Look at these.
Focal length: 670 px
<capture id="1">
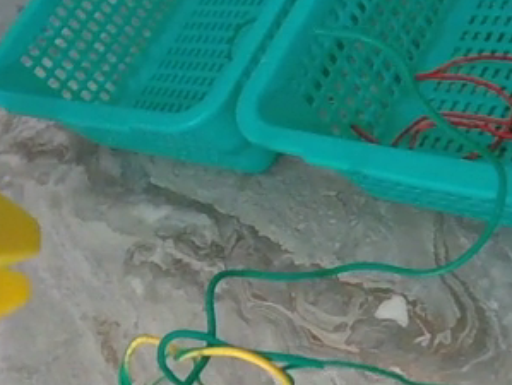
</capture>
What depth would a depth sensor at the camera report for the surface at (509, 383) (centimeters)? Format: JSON {"estimate_cm": 32.5}
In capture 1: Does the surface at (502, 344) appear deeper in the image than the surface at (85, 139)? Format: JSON {"estimate": false}
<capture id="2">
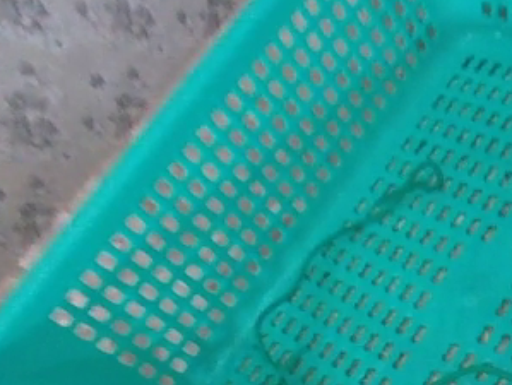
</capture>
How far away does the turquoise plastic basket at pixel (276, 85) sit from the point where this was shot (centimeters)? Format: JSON {"estimate_cm": 33.9}
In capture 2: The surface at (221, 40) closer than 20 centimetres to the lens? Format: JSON {"estimate": false}
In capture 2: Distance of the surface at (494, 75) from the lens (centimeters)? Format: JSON {"estimate_cm": 36.9}
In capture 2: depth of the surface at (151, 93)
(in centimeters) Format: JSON {"estimate_cm": 57.9}
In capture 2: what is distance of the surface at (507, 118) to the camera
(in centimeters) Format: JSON {"estimate_cm": 35.0}
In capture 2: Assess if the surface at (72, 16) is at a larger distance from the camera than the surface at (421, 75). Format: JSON {"estimate": true}
